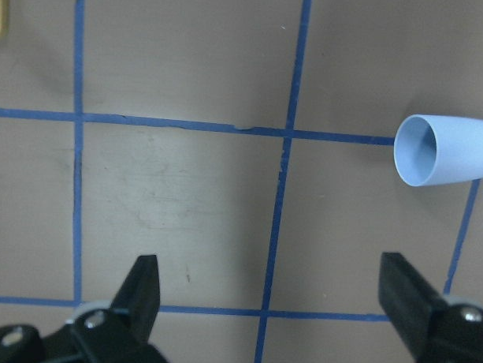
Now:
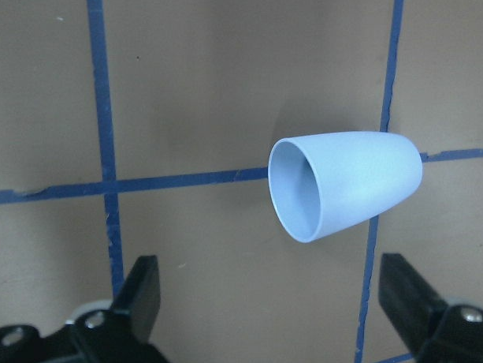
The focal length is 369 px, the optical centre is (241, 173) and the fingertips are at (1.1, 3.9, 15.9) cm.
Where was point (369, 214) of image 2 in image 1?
[473, 175]
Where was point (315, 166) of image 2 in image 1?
[437, 134]
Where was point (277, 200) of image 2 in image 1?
[398, 158]
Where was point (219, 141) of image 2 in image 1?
[364, 114]
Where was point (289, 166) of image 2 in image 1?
[414, 134]
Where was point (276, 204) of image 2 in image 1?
[397, 161]
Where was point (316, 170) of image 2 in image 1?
[437, 138]
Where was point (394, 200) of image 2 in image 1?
out of view
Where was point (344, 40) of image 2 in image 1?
[467, 53]
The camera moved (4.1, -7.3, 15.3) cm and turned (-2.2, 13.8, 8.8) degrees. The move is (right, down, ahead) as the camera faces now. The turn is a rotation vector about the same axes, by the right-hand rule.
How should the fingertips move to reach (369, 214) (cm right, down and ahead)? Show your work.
In image 1: (473, 175)
Lens distortion: small
With the camera's turn undone = (473, 175) rotated by (2.2, -13.8, -8.8) degrees = (361, 136)
Parallax in y = 136 - 214 = -78 px
Pixels from centre = 136 - 173 = -37 px
Depth = (focal length * move down - pixels from centre * move ahead) / parallax = (369 * (-7.3) - (-37) * 15.3) / (-78) = (-2693.7 - (-566.1)) / (-78) = -2127.6 / (-78) = 27.3 cm
Right of the camera = (x - centre x) * depth / focal length = (369 - 241) * 27.3 / 369 = 9.5 cm
Down from the camera = (y - centre y) * depth / focal length = (214 - 173) * 27.3 / 369 = 3.0 cm
From the fingertips = (right, down, depth) - fingertips = (9.5, 3.0, 27.3) - (1.1, 3.9, 15.9) = (8.4, -0.9, 11.4) cm
Between the fingers? no
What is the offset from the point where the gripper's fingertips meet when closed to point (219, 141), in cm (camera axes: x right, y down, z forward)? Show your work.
In image 1: (364, 114)
Lens distortion: small
With the camera's turn undone = (364, 114) rotated by (2.2, -13.8, -8.8) degrees = (261, 92)
Parallax in y = 92 - 141 = -49 px
Pixels from centre = 92 - 173 = -81 px
Depth = (focal length * move down - pixels from centre * move ahead) / parallax = (369 * (-7.3) - (-81) * 15.3) / (-49) = (-2693.7 - (-1239.3)) / (-49) = -1454.4 / (-49) = 29.7 cm
Right of the camera = (x - centre x) * depth / focal length = (219 - 241) * 29.7 / 369 = -1.8 cm
Down from the camera = (y - centre y) * depth / focal length = (141 - 173) * 29.7 / 369 = -2.6 cm
From the fingertips = (right, down, depth) - fingertips = (-1.8, -2.6, 29.7) - (1.1, 3.9, 15.9) = (-2.9, -6.5, 13.8) cm
Between the fingers? no
